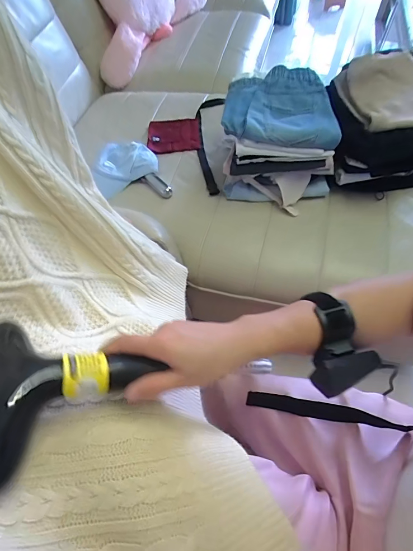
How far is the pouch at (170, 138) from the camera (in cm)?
110.8
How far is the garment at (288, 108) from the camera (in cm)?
80.3
